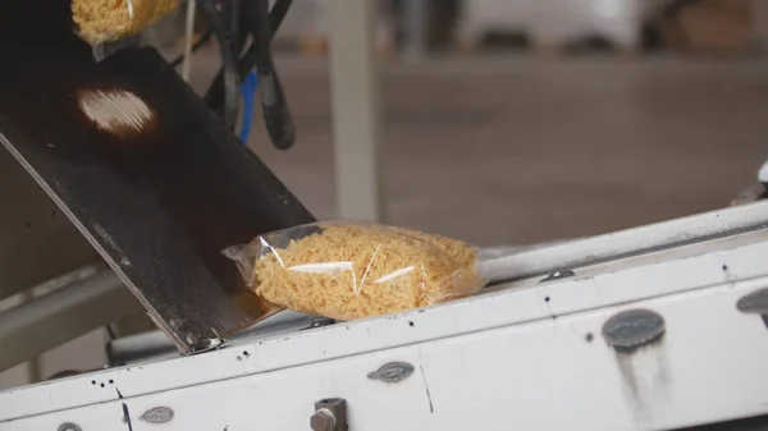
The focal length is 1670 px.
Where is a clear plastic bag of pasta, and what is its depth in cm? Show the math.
Pixel: (357, 269)
Opposite edges: (224, 251), (478, 271)
Size in the image = sqrt((478 - 224)^2 + (271 - 251)^2) = 255 px
Actual size ≈ 24.6 cm
Distance from the camera = focal length * actual size / size in the image = 1670 * 24.6 / 255 = 161.1 cm
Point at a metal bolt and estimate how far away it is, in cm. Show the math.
Pixel: (634, 329)
Opposite edges: (603, 335), (663, 322)
Size in the image = sqrt((663 - 603)^2 + (335 - 322)^2) = 61 px
Actual size ≈ 5.2 cm
Distance from the camera = focal length * actual size / size in the image = 1670 * 5.2 / 61 = 142.4 cm
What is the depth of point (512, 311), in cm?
145.3
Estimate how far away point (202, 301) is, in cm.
163.7
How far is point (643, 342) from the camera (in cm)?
142.4
